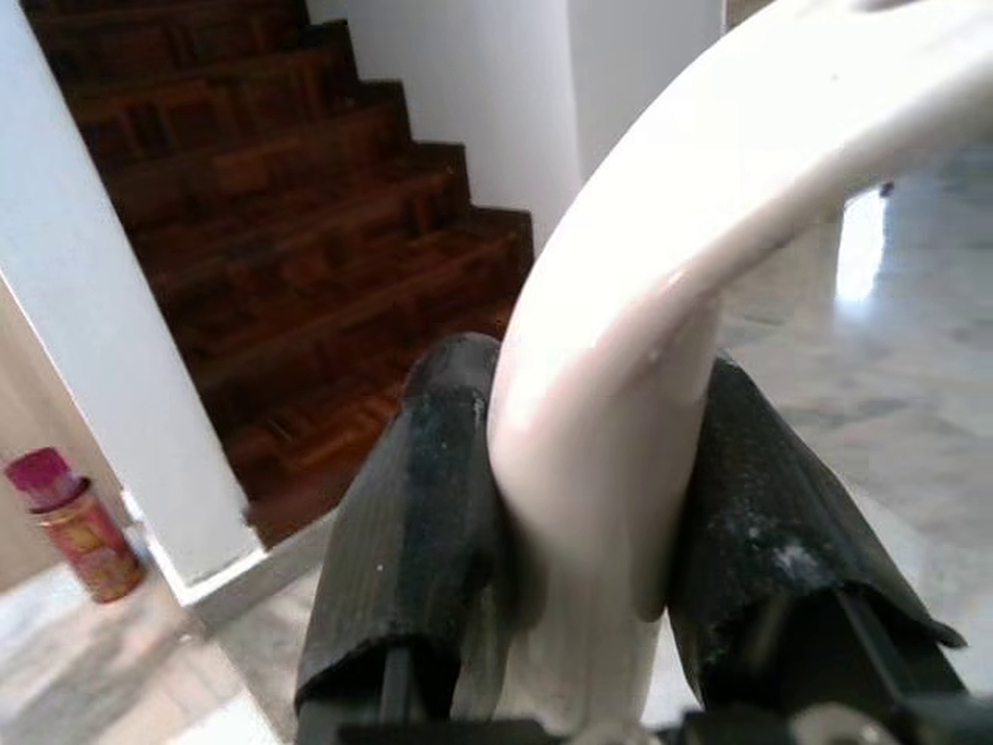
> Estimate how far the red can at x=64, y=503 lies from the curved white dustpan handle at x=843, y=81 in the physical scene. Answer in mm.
I'd say 1295 mm.
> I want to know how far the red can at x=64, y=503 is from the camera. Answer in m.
Approximately 1.066 m.
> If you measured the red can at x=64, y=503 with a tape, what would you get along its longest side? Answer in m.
Somewhere around 0.308 m.
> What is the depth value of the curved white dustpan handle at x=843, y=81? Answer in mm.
68 mm from the camera.
